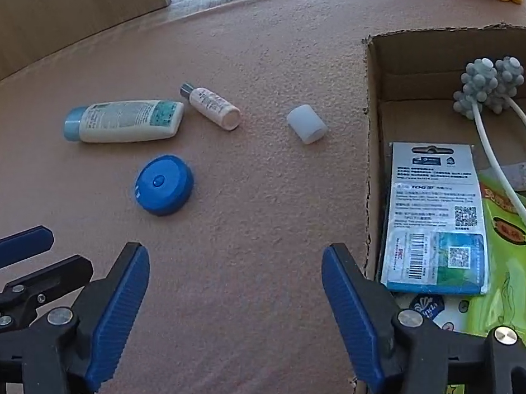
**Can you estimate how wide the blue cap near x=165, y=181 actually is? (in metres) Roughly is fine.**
~0.05 m

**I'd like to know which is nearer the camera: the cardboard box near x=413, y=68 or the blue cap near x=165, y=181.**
the cardboard box

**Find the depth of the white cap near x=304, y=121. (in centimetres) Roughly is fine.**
~25 cm

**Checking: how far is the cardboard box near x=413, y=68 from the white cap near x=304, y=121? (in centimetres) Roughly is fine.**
~9 cm

